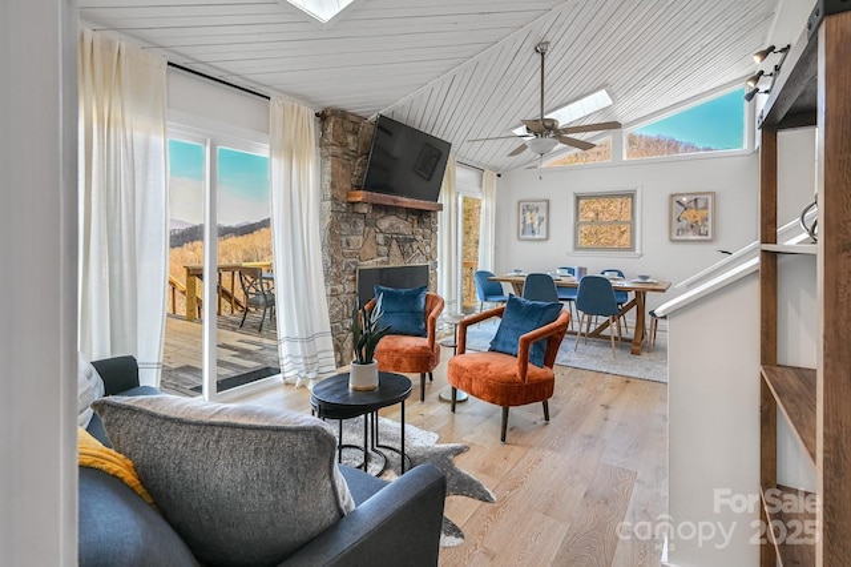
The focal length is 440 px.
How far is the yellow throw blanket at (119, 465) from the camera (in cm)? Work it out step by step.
Opposite edges: (77, 448), (152, 500)
True size ≈ 17.7 cm
Size in the image = √((152 - 77)² + (500 - 448)²) = 91 px
Distance = focal length · true size / size in the image = 440 · 17.7 / 91 = 85.6 cm
